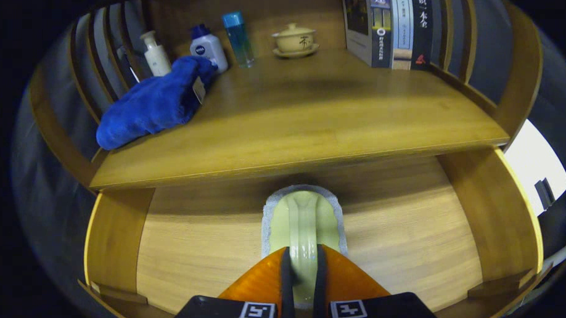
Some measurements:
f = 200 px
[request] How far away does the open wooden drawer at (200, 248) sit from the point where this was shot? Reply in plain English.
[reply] I'd estimate 227 mm.
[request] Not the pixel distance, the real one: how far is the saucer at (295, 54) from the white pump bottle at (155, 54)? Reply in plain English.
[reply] Estimated: 288 mm.
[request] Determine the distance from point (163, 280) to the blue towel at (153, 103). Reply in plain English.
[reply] Estimated: 269 mm.
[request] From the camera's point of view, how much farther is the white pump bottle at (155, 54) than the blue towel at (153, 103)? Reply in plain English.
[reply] Just about 105 mm.
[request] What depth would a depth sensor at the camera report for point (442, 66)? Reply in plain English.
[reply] 199 mm or so.
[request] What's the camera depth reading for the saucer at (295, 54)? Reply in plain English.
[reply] Around 324 mm.
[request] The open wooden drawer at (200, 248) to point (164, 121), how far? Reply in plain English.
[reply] About 189 mm, straight-line.
